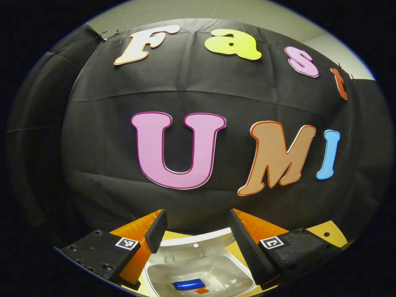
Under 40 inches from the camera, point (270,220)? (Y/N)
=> Y.
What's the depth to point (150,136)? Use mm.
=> 402 millimeters.
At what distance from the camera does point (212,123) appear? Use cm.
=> 37.5 centimeters.
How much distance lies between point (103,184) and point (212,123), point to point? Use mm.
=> 517 millimeters.
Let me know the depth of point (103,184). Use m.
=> 0.429 meters.
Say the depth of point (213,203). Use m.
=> 0.444 meters.
